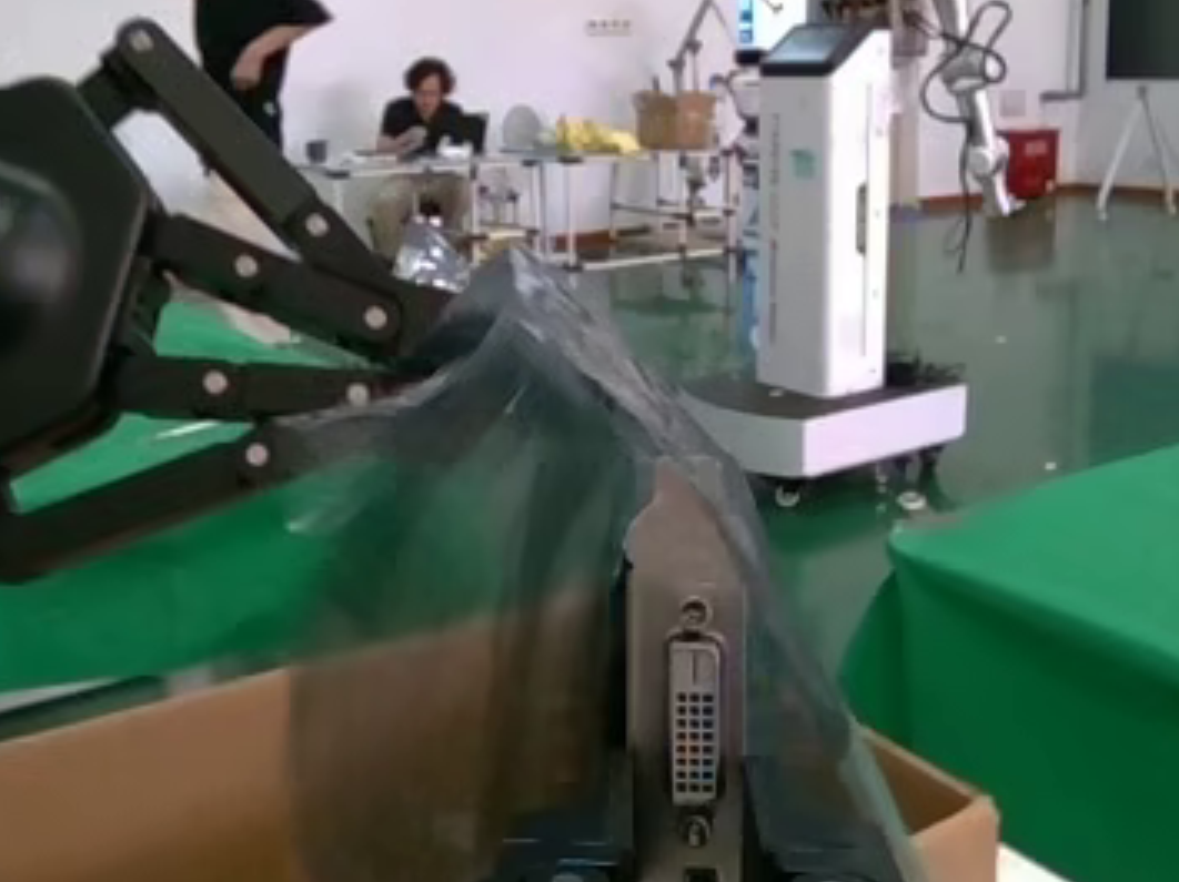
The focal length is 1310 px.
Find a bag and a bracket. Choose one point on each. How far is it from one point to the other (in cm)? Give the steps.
Bag: pixel (514, 507), depth ~ 17.3 cm
Bracket: pixel (694, 670), depth ~ 14.6 cm
Difference across the image ~ 2.6 cm
Depth difference = 17.3 - 14.6 = 2.7 cm
Distance = sqrt(difference across the image**2 + depth difference**2) = sqrt(2.6**2 + 2.7**2) = 3.7 cm
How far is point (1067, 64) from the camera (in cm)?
772.9
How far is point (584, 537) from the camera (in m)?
0.164
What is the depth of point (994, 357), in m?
4.551
